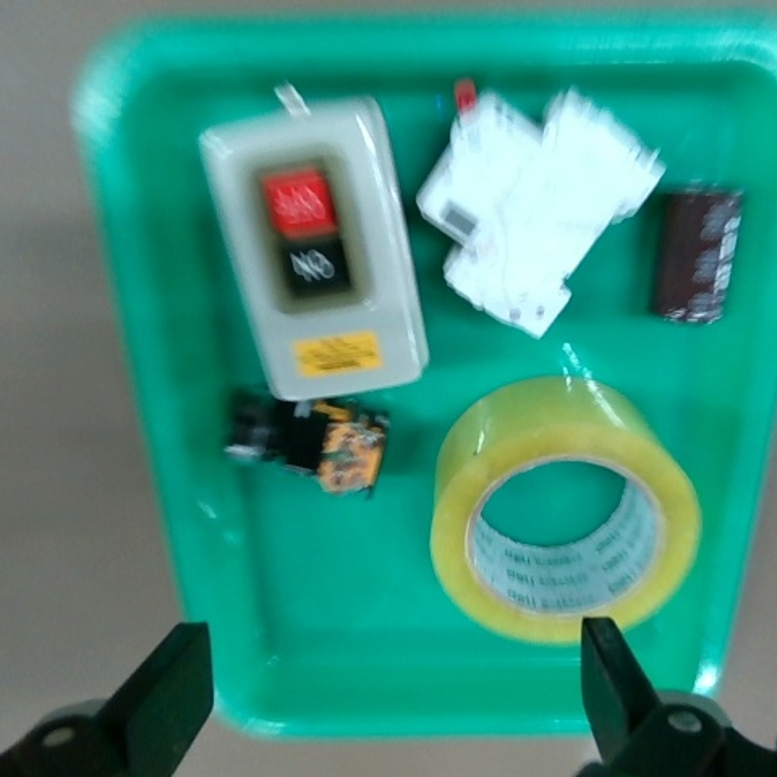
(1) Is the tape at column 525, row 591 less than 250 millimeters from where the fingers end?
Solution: Yes
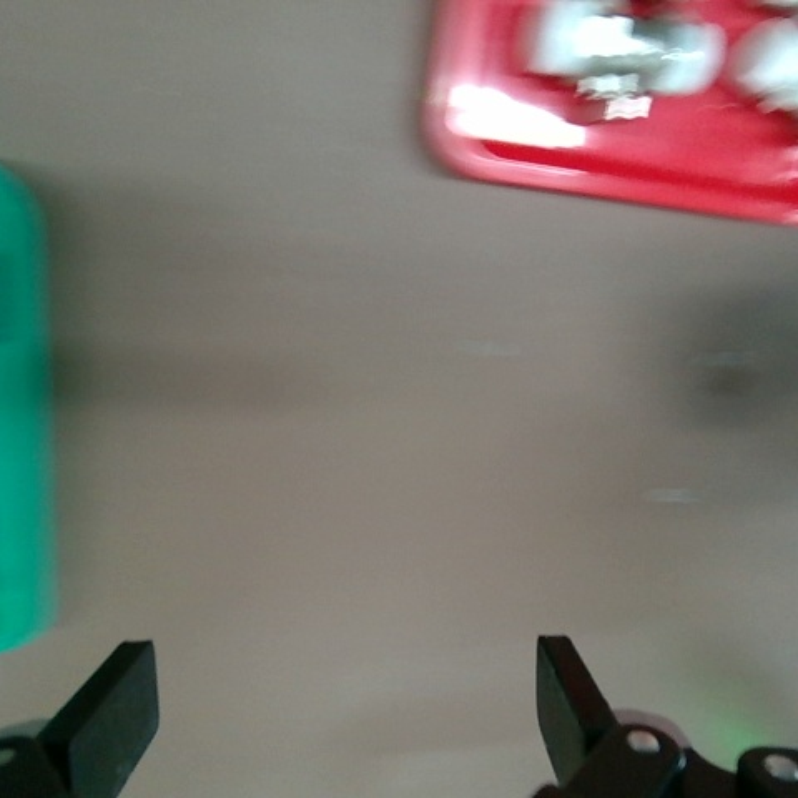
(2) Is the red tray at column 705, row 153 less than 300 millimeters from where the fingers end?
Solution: No
